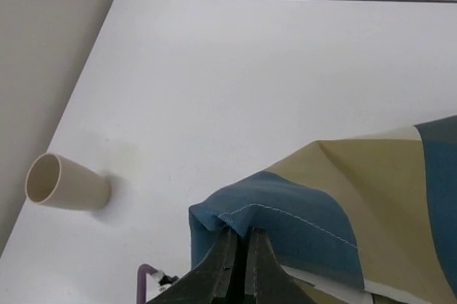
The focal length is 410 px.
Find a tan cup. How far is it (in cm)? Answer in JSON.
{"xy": [59, 182], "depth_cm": 56.3}
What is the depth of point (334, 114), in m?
0.50
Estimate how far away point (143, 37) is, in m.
0.73
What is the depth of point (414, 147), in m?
0.42
